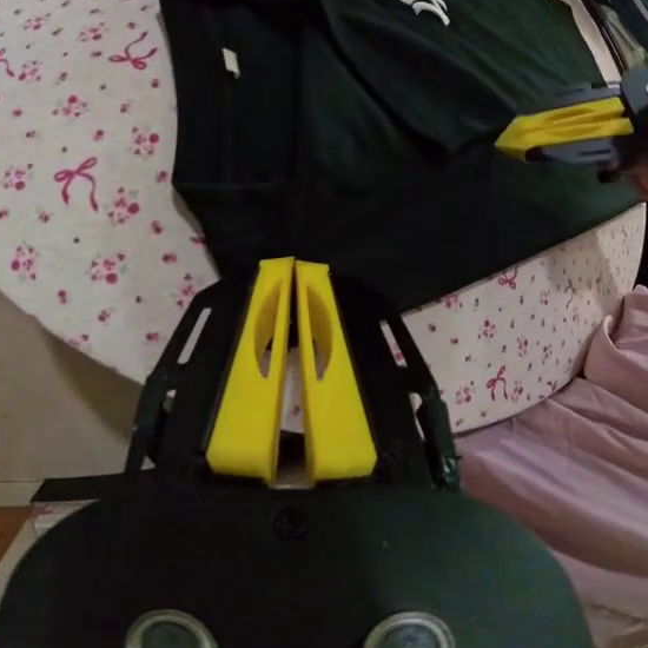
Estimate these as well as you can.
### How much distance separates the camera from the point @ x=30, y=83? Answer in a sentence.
That's 4.5 inches.

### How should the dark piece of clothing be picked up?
Pinch it gently by an edge and lift slowly so the fabric doesn't snag or stretch.

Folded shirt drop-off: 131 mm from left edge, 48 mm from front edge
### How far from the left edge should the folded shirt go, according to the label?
131 mm

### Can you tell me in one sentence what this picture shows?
A gripper with yellow fingers is held over a dark garment lying on a surface covered in pink-patterned white fabric, with a second yellow-tipped gripper at the right.

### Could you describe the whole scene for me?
A dark garment is spread on a rounded surface covered in white fabric with small pink flowers and bows. Two black grippers with yellow fingers are in view, one in the foreground and one at the right edge. Some draped pink fabric is visible at the lower right.

